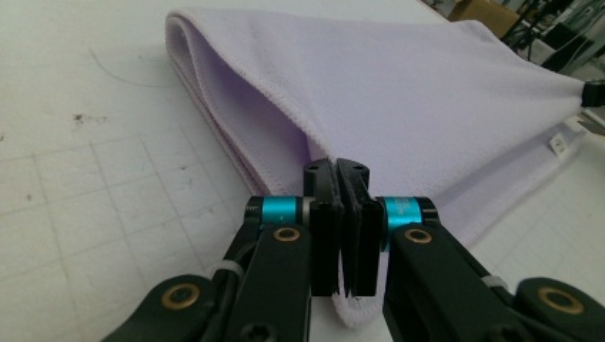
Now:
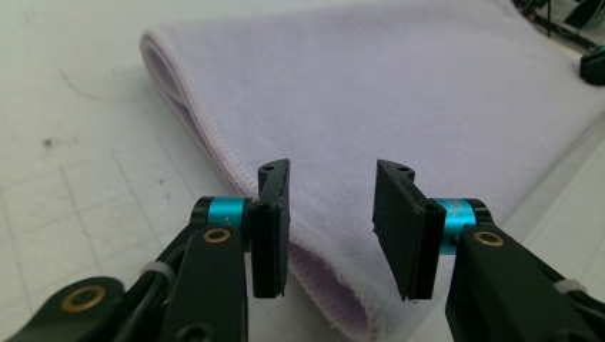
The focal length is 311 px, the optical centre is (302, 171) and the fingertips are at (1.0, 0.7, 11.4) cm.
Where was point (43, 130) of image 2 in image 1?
[74, 104]
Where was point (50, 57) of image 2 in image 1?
[79, 34]
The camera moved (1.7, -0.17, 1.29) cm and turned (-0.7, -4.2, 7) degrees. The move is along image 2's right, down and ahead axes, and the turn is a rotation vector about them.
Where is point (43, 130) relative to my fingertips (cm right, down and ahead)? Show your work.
Match in image 1: (74, 104)
Lens distortion: small
Corrected for the turn = (74, 104) rotated by (0.7, 4.2, -7) degrees = (101, 129)
Shift in x = 101 - 43 = 58 px
Pixels from centre = 101 - 302 = -201 px
Depth = (focal length × move right - pixels from centre × move ahead) / shift = (311 × 1.7 - (-201) × 1.29) / 58 = (528.7 - (-259.29)) / 58 = 787.99 / 58 = 13.6 cm
Right of the camera ≈ -11.5 cm
Down from the camera ≈ -1.8 cm
Offset = (right, down, depth) - fingertips = (-11.5, -1.8, 13.6) - (1.0, 0.7, 11.4) = (-12.5, -2.5, 2.2) cm
Is that point where the fingertips would close? no
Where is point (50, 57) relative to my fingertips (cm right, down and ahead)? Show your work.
Match in image 1: (79, 34)
Lens distortion: small
Corrected for the turn = (79, 34) rotated by (0.7, 4.2, -7) degrees = (97, 62)
Shift in x = 97 - 50 = 47 px
Pixels from centre = 97 - 302 = -205 px
Depth = (focal length × move right - pixels from centre × move ahead) / shift = (311 × 1.7 - (-205) × 1.29) / 47 = (528.7 - (-264.45)) / 47 = 793.15 / 47 = 16.9 cm
Right of the camera ≈ -13.9 cm
Down from the camera ≈ -6.2 cm
Offset = (right, down, depth) - fingertips = (-13.9, -6.2, 16.9) - (1.0, 0.7, 11.4) = (-14.9, -6.9, 5.5) cm
Is that point where the fingertips would close? no
